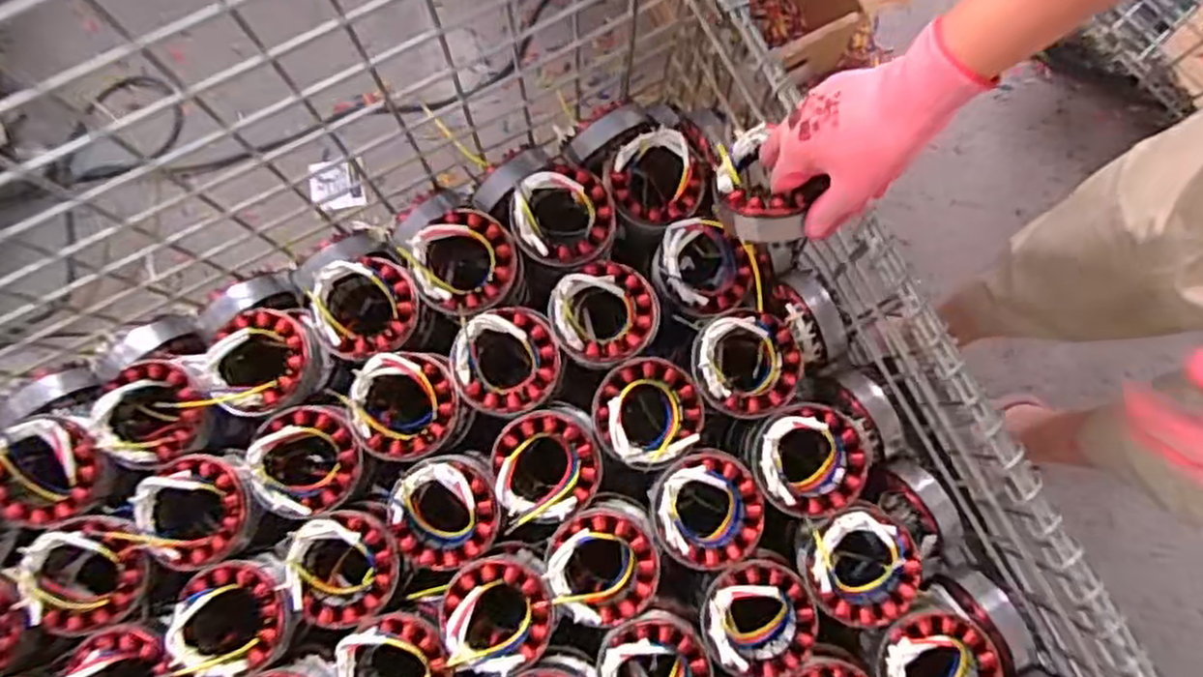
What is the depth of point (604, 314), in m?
0.615
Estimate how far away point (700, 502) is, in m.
0.576
